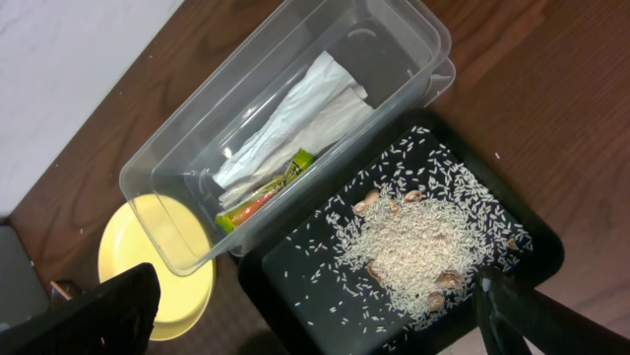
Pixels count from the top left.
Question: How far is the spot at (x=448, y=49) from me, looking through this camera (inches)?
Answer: 9.7

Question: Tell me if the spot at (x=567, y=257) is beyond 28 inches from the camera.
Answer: no

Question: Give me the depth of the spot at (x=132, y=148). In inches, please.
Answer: 17.9

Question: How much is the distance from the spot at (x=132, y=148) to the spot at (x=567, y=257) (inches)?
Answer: 20.9

